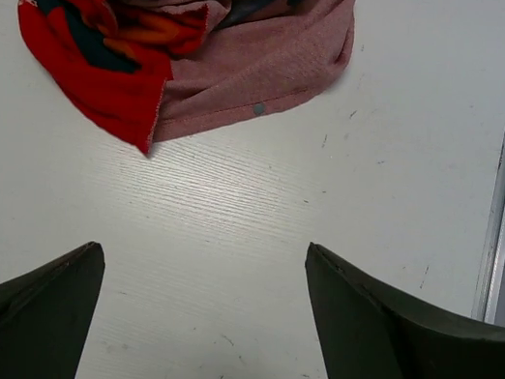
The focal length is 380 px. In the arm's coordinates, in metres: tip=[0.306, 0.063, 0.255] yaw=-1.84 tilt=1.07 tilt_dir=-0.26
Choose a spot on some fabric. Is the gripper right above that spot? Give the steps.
Fabric: at (163, 54)
Where the gripper would land: (214, 269)
Offset right in the picture ~ -0.057 m
Offset up in the picture ~ 0.226 m
Picture right, in the arm's axes = (cos(yaw), sin(yaw)) = (cos(-1.84), sin(-1.84)) = (-0.266, -0.964)
Picture up, in the arm's axes = (-sin(yaw), cos(yaw)) = (0.964, -0.266)
Move = offset right * picture right + offset up * picture up = -0.057 * (-0.266, -0.964) + 0.226 * (0.964, -0.266) = (0.233, -0.005) m
Goal = tip + move = (0.306, 0.063) + (0.233, -0.005) = (0.539, 0.058) m
Distance to move = sqrt(0.233**2 + (-0.005)**2) = 0.233 m
Lined up (within 0.02 m)? 0.233 >= 0.02, so no
